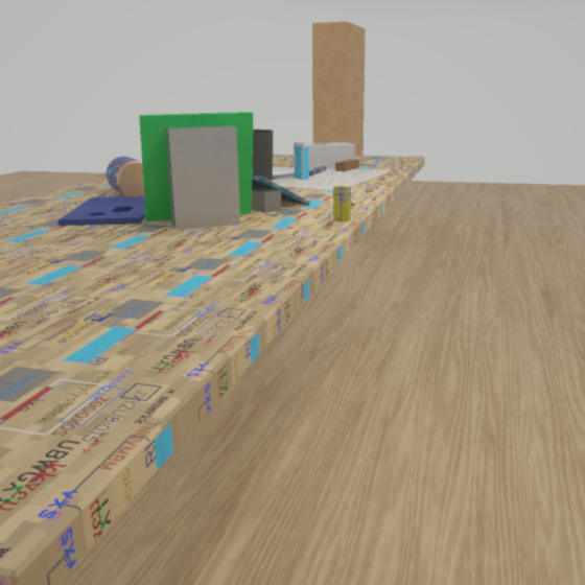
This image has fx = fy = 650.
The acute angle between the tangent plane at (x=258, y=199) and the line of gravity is 0 degrees.
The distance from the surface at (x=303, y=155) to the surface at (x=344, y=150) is 264 millimetres.
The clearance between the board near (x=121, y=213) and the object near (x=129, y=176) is 13 millimetres.
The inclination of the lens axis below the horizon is 18 degrees.
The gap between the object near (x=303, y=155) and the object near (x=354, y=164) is 143 millimetres.
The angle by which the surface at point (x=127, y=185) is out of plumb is 0 degrees.
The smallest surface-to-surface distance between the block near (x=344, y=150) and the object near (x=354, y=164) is 23 millimetres.
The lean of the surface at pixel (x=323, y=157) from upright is 0 degrees.
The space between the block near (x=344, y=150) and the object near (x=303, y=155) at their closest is 180 millimetres.
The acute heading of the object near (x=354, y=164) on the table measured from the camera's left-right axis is 60 degrees.
